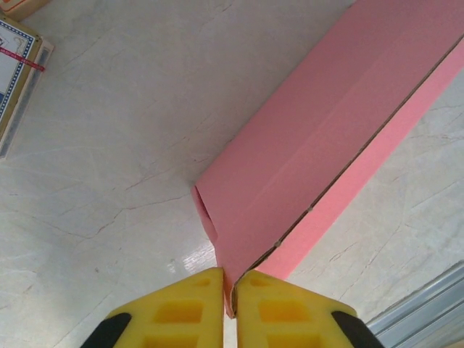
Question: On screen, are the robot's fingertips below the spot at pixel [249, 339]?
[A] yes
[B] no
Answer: B

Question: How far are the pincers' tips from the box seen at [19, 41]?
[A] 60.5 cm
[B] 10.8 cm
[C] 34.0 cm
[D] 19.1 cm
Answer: D

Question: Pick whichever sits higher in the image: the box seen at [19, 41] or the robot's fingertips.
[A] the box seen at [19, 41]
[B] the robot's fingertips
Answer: A

